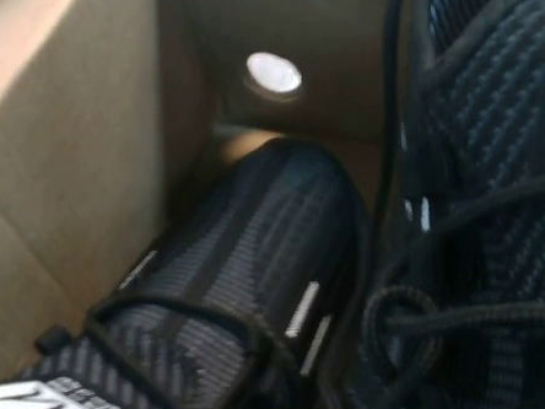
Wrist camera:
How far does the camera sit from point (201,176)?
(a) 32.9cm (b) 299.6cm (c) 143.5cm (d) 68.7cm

(a) 32.9cm

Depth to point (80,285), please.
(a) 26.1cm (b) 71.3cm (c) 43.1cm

(a) 26.1cm

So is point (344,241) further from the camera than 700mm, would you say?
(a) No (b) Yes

(a) No

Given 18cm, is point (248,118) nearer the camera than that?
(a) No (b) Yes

(a) No

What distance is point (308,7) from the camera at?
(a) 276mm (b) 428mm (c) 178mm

(a) 276mm

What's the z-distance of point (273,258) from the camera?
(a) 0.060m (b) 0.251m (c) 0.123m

(b) 0.251m

